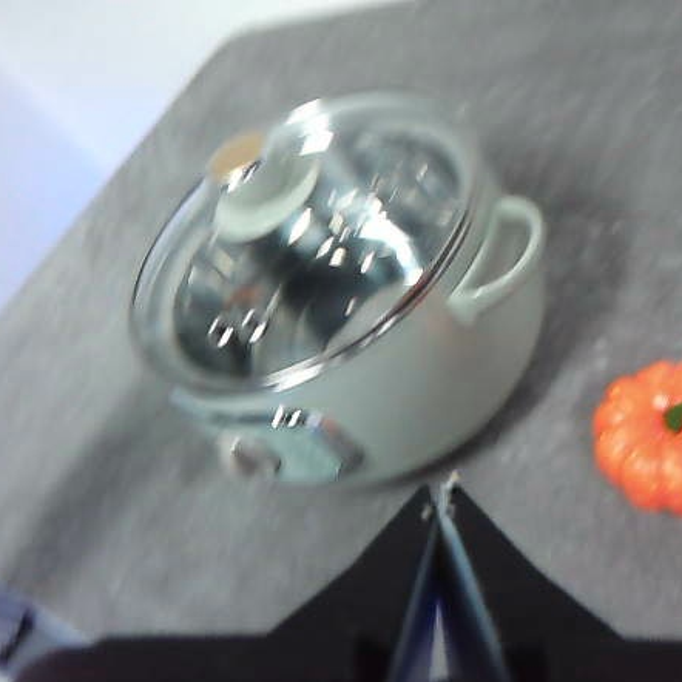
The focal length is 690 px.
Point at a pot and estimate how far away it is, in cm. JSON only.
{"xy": [340, 293], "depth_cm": 55.3}
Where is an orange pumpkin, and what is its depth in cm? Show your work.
Location: (679, 446)
Edges: (673, 362), (681, 515)
Span in the image = √((681 - 673)² + (515 - 362)²) = 153 px
Actual span ≈ 7.8 cm
Distance from the camera = focal length × actual span / span in the image = 690 × 7.8 / 153 = 35.2 cm
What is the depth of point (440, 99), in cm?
68.7
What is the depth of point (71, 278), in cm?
80.4
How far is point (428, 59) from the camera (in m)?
0.74
